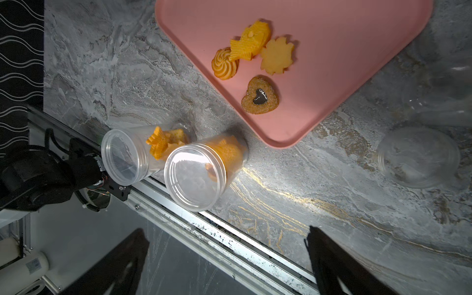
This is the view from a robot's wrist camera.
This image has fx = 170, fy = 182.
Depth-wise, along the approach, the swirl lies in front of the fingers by 20.3 cm.
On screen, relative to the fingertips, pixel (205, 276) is lower.
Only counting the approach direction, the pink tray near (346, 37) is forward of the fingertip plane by 17.2 cm.
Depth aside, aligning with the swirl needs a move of 0.8 cm to the left and 7.3 cm up.
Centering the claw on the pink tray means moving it 14.1 cm to the right and 10.7 cm up.
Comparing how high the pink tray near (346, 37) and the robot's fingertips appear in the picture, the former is higher.
